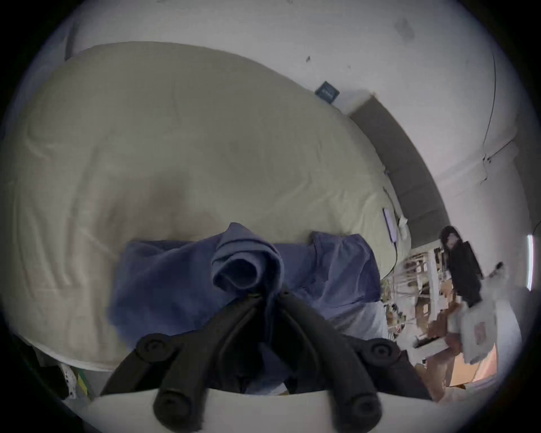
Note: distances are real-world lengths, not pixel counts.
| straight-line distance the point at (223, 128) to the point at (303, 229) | 241 mm |
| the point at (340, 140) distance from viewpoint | 596 mm |
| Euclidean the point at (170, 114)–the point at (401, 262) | 978 mm |
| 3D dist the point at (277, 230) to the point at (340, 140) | 572 mm |
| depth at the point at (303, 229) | 283 mm |
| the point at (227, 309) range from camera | 76 mm |
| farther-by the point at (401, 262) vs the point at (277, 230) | 334 mm |
